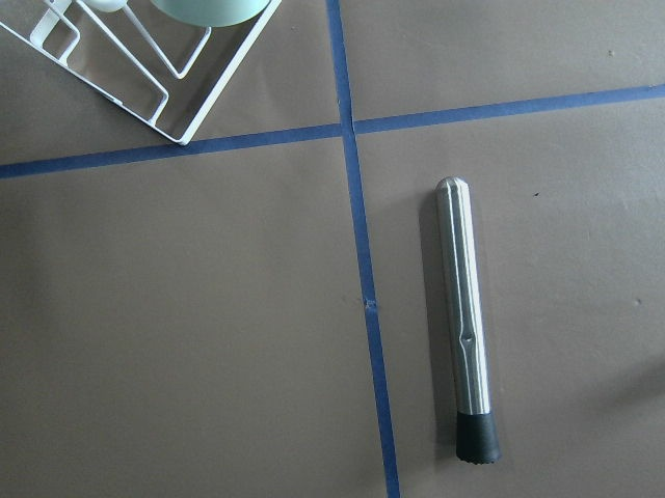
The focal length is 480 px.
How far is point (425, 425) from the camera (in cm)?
36.9
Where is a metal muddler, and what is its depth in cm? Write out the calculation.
Position in the image: (476, 430)
Edges: (445, 179), (479, 463)
Span in pixels = sqrt((479 - 445)^2 + (463 - 179)^2) = 286 px
Actual span: about 20.8 cm
Distance = focal length * actual span / span in pixels = 480 * 20.8 / 286 = 34.9 cm
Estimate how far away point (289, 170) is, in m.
0.362
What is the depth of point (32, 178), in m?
0.356
